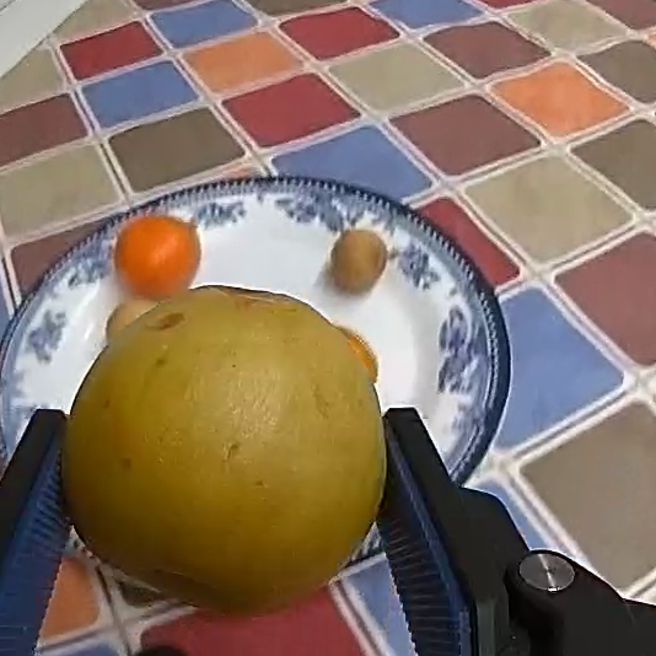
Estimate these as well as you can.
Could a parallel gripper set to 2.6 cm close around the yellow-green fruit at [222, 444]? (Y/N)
N.
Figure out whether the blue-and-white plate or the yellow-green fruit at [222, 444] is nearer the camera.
The yellow-green fruit.
